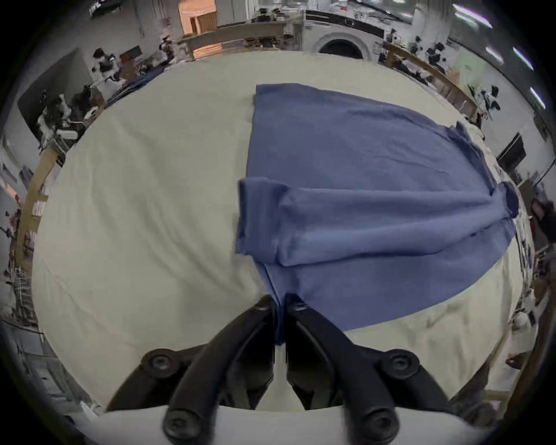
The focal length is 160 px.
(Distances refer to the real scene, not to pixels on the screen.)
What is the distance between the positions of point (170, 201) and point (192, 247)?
56 millimetres

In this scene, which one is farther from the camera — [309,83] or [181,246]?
[309,83]

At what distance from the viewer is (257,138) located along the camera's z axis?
0.172 meters

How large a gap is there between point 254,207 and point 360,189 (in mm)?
115

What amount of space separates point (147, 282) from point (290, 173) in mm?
173

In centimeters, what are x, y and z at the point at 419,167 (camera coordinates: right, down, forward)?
(21.2, -8.3, 18.0)

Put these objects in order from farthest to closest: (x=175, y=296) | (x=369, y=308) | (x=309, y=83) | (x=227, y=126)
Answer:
(x=309, y=83), (x=227, y=126), (x=369, y=308), (x=175, y=296)

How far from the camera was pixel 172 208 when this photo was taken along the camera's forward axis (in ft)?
0.448

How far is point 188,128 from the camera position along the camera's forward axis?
0.186 metres

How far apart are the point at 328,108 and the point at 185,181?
0.731 ft

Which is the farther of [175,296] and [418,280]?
[418,280]

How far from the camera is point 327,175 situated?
0.168 metres

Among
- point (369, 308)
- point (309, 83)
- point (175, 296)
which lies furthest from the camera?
point (309, 83)

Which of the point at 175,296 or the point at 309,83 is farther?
the point at 309,83

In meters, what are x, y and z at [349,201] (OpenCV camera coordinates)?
(0.069, -0.021, 0.150)

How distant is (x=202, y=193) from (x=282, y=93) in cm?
18.8

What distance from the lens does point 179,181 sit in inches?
5.84

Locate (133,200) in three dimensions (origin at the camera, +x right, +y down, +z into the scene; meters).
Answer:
(-0.166, -0.026, 0.140)

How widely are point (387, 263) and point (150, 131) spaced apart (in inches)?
15.10

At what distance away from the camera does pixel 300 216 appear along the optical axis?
5.81 inches

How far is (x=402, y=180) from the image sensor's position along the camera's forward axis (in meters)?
0.170

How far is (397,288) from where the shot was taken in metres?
0.138

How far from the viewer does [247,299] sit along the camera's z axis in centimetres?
11.0
